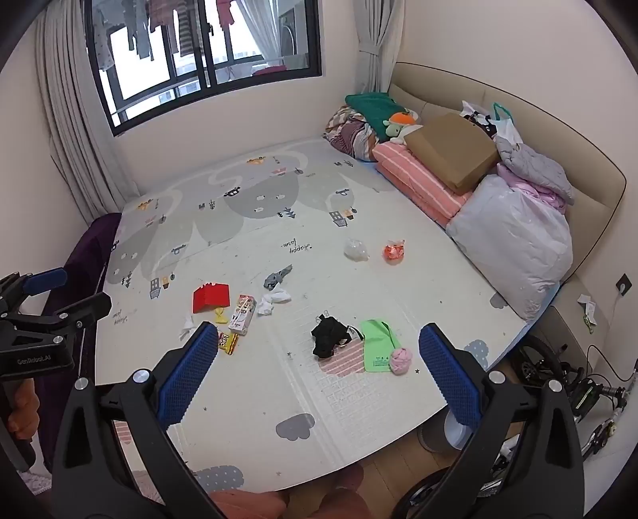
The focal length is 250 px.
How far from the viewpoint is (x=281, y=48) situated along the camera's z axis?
131.3cm

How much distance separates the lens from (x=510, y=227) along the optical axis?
63.5cm

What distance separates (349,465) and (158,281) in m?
0.927

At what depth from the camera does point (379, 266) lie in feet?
2.813

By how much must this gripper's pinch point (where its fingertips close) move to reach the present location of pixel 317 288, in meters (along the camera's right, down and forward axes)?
(-0.005, 0.069, 0.677)

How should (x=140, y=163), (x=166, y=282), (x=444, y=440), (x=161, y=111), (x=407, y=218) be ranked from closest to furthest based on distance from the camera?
(x=444, y=440), (x=166, y=282), (x=407, y=218), (x=161, y=111), (x=140, y=163)

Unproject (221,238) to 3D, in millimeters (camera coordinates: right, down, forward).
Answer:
(-412, -76, 978)

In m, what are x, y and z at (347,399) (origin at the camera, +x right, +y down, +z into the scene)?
(0.076, 0.374, 0.564)

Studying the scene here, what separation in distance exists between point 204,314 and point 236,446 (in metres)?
0.439

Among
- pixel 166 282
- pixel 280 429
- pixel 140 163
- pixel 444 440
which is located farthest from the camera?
pixel 140 163

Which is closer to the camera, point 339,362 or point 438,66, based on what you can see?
point 339,362

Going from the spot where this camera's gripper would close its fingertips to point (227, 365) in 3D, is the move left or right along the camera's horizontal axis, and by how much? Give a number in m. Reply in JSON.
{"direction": "left", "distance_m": 0.268}

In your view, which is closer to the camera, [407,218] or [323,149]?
[407,218]

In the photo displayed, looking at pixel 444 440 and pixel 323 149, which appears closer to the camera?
pixel 444 440

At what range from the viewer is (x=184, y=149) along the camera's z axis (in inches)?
53.73

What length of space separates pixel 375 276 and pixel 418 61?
4.974 feet

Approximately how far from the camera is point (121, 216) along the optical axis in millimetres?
1218

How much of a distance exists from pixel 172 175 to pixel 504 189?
1.890 metres

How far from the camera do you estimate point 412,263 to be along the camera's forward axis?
857mm

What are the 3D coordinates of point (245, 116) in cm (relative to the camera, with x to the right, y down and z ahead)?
(-49.0, -94.5, 140.6)

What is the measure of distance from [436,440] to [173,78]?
2.445 m

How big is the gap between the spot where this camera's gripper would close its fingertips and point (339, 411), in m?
0.551

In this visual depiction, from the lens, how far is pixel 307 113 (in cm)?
154.2

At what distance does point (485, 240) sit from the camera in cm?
73.5

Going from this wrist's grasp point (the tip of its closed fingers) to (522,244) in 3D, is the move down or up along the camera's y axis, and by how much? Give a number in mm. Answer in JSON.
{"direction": "up", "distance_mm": 76}

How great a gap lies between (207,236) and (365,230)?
2.214 feet

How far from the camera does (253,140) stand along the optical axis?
60.66 inches
